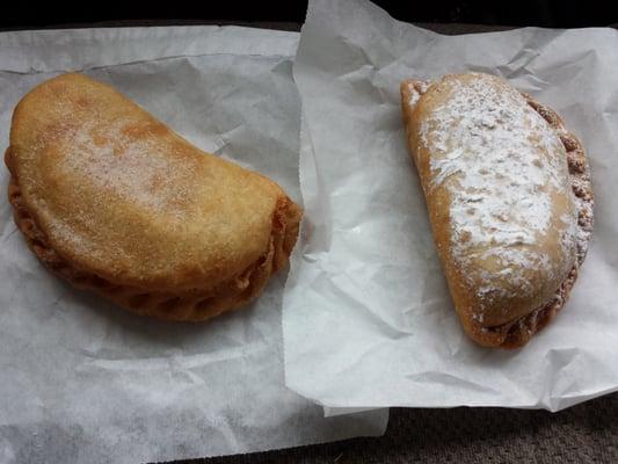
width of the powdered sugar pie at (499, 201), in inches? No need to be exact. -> Best guess: 3 inches.
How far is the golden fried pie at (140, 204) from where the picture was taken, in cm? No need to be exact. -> The golden fried pie at (140, 204) sits about 50 centimetres away.
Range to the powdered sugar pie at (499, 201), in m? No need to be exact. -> Close to 0.50 metres.
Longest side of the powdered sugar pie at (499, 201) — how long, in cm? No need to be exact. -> 13 centimetres or so.
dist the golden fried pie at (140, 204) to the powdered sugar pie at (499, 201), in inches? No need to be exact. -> About 7 inches.
